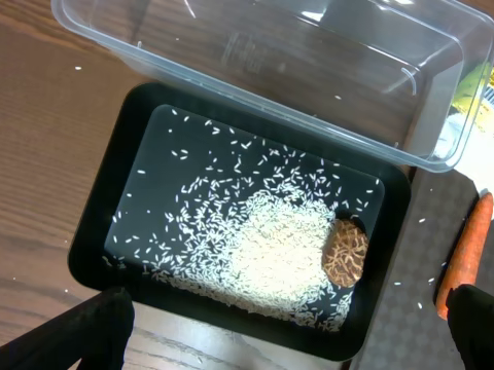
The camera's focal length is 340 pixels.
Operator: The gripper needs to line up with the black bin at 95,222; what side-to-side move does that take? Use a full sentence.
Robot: The side offset from the fingertips to the black bin at 95,222 works out to 0.180 metres left.
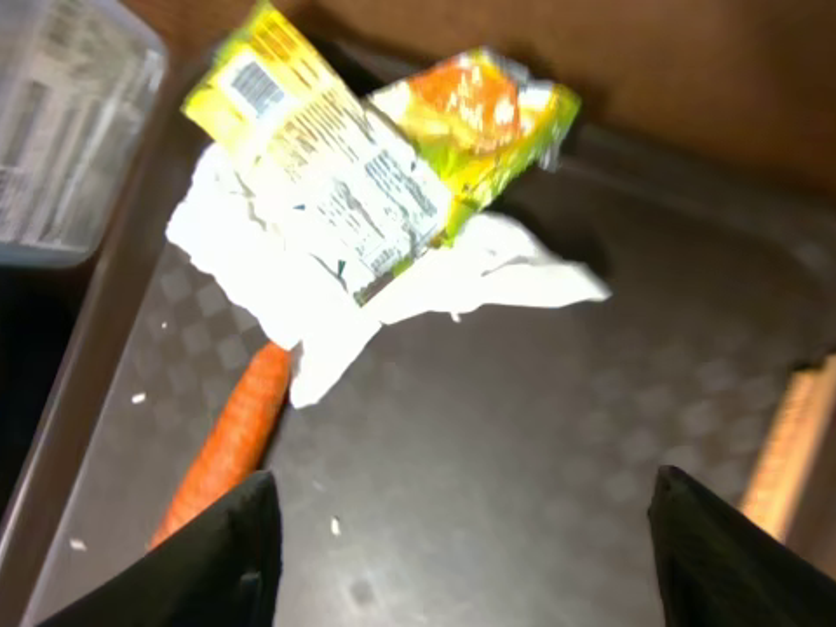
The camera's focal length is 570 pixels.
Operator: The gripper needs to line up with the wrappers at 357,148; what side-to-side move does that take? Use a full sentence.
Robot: The side offset from the fingertips to the wrappers at 357,148 works out to 0.043 metres left.
